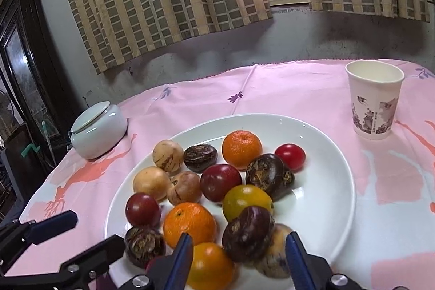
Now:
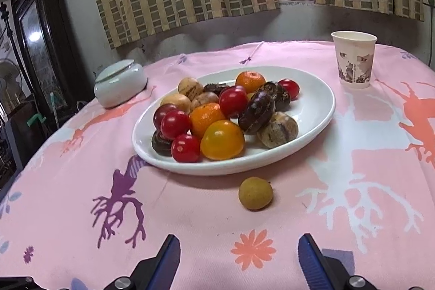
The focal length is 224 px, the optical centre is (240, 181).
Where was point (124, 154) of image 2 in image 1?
hidden
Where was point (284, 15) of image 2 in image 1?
[278, 25]
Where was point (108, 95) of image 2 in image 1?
[86, 148]
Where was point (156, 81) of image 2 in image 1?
[137, 126]
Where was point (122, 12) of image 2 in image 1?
[104, 35]
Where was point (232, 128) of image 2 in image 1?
[218, 259]
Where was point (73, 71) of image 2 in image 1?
[62, 99]
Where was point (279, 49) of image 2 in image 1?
[275, 76]
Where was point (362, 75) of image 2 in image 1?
[384, 124]
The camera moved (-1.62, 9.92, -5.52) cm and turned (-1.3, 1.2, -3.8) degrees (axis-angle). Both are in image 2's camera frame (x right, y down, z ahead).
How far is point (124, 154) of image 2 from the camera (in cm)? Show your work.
Match in image 1: hidden, so can't triangulate
Estimated depth ≈ 28.1 cm
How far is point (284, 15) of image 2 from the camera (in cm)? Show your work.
Match in image 1: (278, 25)
Lens distortion: too large to triangulate
Estimated depth ≈ 76.8 cm
